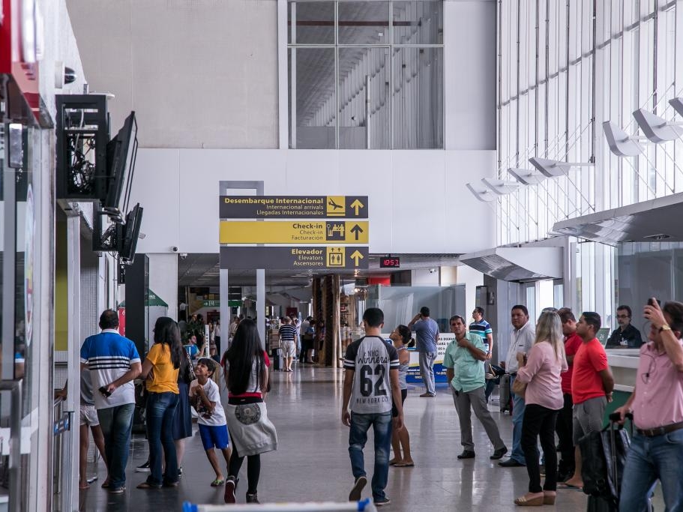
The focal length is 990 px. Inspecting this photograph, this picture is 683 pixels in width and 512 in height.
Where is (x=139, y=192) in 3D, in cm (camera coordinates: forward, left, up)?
(2293, 468, 147)

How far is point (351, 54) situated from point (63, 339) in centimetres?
1505

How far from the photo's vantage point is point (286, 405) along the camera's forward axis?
1821 centimetres

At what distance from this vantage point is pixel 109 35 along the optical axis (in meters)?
23.2

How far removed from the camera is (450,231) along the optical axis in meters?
23.6

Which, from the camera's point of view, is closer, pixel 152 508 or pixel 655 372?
pixel 655 372

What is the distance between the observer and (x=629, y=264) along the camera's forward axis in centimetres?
1485

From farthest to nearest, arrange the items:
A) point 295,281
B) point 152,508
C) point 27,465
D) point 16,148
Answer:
point 295,281, point 152,508, point 27,465, point 16,148

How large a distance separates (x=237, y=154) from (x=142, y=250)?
315 centimetres

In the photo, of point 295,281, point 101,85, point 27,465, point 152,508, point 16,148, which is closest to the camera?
point 16,148

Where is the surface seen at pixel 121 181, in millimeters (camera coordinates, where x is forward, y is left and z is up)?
(7151, 1584, 540)

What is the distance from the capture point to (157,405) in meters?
9.32

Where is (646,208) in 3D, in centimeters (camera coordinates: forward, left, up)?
(1021, -313, 49)

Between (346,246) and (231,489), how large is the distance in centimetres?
892

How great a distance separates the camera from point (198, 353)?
16924mm

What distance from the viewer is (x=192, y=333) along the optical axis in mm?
18953

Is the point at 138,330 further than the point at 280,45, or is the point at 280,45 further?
the point at 280,45

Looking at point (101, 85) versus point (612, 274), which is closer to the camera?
point (612, 274)

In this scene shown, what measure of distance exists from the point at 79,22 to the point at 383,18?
24.0 ft

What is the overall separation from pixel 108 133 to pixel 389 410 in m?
3.24

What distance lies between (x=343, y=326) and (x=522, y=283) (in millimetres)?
10989

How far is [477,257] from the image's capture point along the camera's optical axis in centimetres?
1875

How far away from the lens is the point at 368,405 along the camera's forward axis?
8.20 meters
